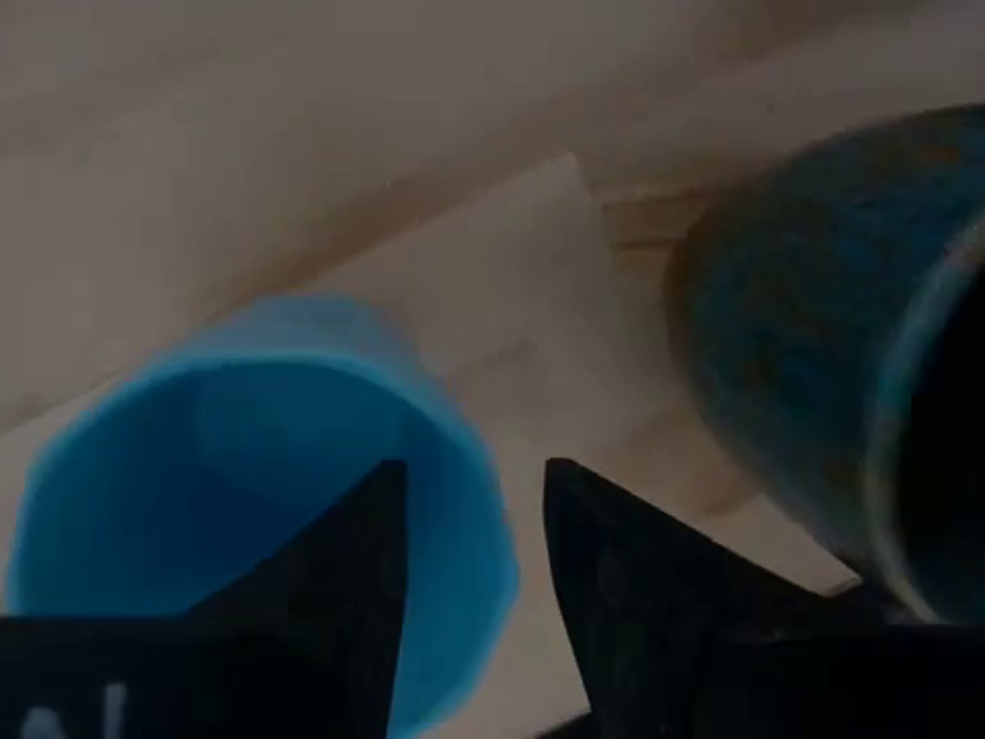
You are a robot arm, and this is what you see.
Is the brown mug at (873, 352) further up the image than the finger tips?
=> yes
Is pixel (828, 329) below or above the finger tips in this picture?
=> above
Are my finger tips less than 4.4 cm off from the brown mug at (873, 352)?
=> no
